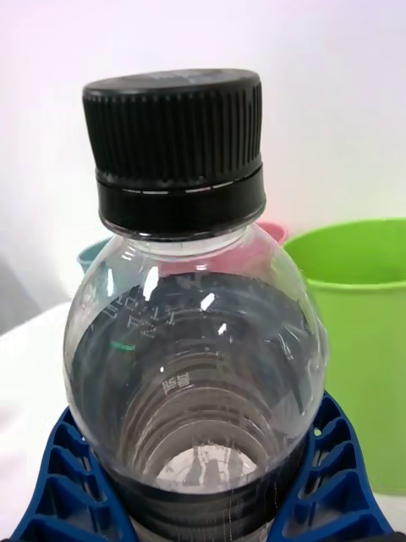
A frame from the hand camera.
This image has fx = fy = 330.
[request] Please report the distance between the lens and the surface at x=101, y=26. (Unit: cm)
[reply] 48.8
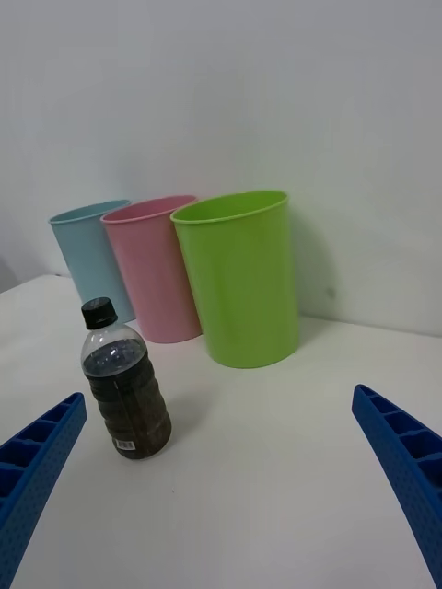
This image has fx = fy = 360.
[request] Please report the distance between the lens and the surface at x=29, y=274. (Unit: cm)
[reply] 123.9
